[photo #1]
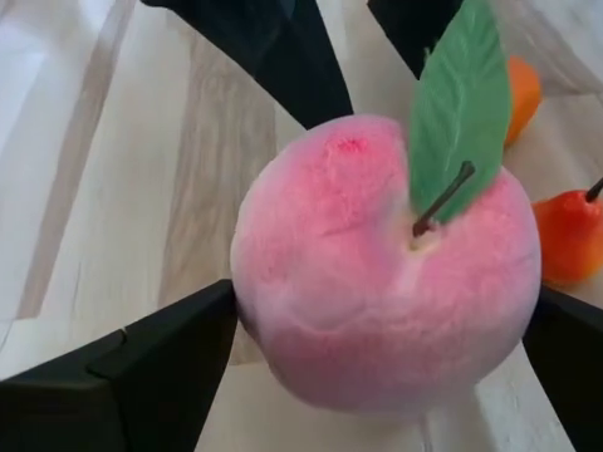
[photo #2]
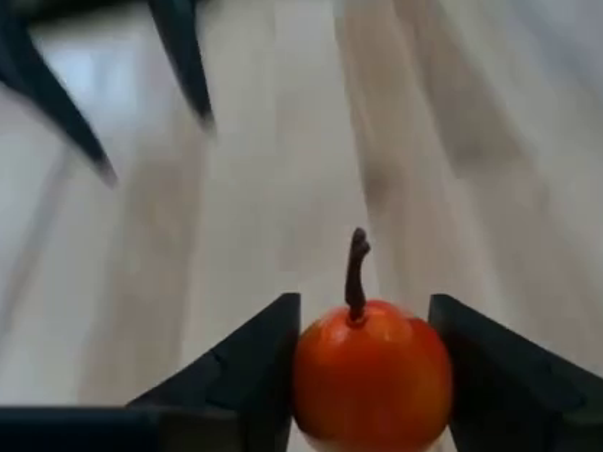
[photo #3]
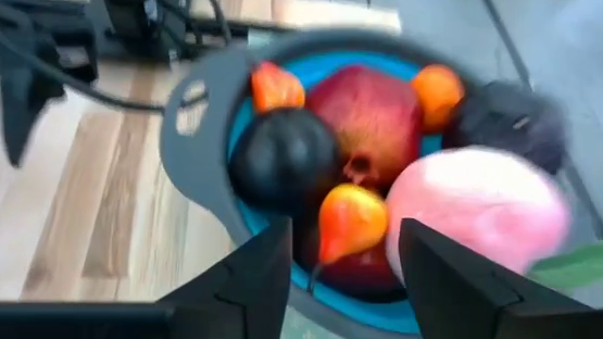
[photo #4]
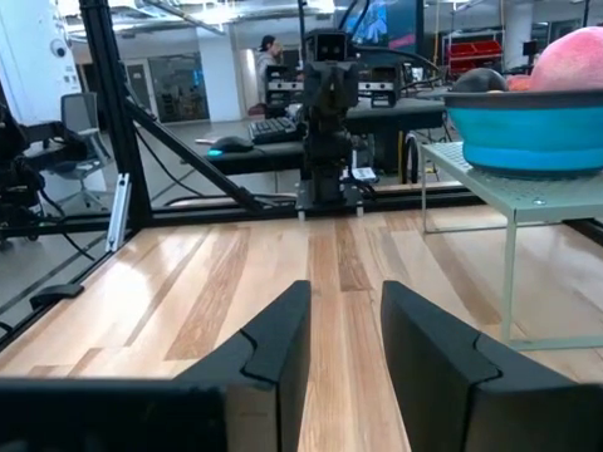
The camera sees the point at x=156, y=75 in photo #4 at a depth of 166.5 in.
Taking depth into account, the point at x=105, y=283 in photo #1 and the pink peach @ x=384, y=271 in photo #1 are 5.0 in apart.
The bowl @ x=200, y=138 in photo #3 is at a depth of 6.5 in.
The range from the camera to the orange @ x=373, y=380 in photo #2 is 3.0 in.
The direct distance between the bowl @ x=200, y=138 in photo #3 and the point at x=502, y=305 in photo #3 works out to 5.5 in.
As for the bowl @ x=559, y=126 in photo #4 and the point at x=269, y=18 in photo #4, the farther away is the point at x=269, y=18 in photo #4.
